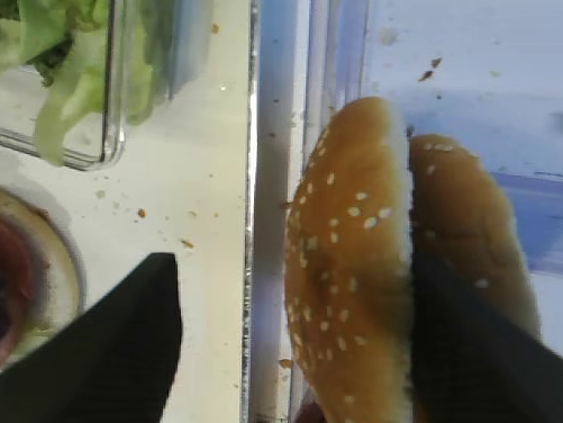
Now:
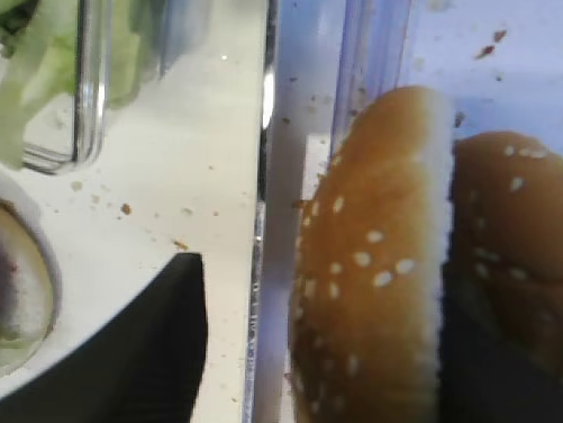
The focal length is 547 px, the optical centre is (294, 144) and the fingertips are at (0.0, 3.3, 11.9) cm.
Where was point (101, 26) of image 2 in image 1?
[123, 58]
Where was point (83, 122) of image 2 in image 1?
[109, 131]
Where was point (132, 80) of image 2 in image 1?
[146, 101]
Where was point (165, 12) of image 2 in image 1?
[173, 48]
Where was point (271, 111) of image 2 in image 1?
[255, 124]
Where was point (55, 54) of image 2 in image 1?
[88, 79]
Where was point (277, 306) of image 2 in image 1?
[268, 297]
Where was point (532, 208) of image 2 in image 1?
[439, 182]
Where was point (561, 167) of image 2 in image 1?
[463, 156]
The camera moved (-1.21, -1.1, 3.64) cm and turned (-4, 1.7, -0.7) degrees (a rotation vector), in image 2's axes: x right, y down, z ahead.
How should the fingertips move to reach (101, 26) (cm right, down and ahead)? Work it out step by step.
Match in image 1: (123, 58)
Lens distortion: small
Corrected for the turn = (123, 58) rotated by (4, -1.7, 0.7) degrees = (104, 15)
Parallax in y = 15 - 26 = -11 px
Pixels from centre = 15 - 144 = -129 px
Depth = (focal length · move down - pixels from centre · move ahead) / parallax = (547 · (-1.1) - (-129) · 3.64) / (-11) = (-601.7 - (-469.56)) / (-11) = -132.14 / (-11) = 12.0 cm
Right of the camera = (x - centre x) · depth / focal length = (101 - 294) · 12.0 / 547 = -4.2 cm
Down from the camera = (y - centre y) · depth / focal length = (26 - 144) · 12.0 / 547 = -2.6 cm
From the fingertips = (right, down, depth) - fingertips = (-4.2, -2.6, 12.0) - (0.0, 3.3, 11.9) = (-4.2, -5.9, 0.1) cm
Would the fingertips close on that exact spot? no
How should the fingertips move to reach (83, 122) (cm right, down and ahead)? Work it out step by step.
Match in image 1: (109, 131)
Lens distortion: small
Corrected for the turn = (109, 131) rotated by (4, -1.7, 0.7) degrees = (90, 90)
Parallax in y = 90 - 122 = -32 px
Pixels from centre = 90 - 144 = -54 px
Depth = (focal length · move down - pixels from centre · move ahead) / parallax = (547 · (-1.1) - (-54) · 3.64) / (-32) = (-601.7 - (-196.56)) / (-32) = -405.14 / (-32) = 12.7 cm
Right of the camera = (x - centre x) · depth / focal length = (83 - 294) · 12.7 / 547 = -4.9 cm
Down from the camera = (y - centre y) · depth / focal length = (122 - 144) · 12.7 / 547 = -0.5 cm
From the fingertips = (right, down, depth) - fingertips = (-4.9, -0.5, 12.7) - (0.0, 3.3, 11.9) = (-4.9, -3.8, 0.8) cm
Would the fingertips close on that exact spot? no
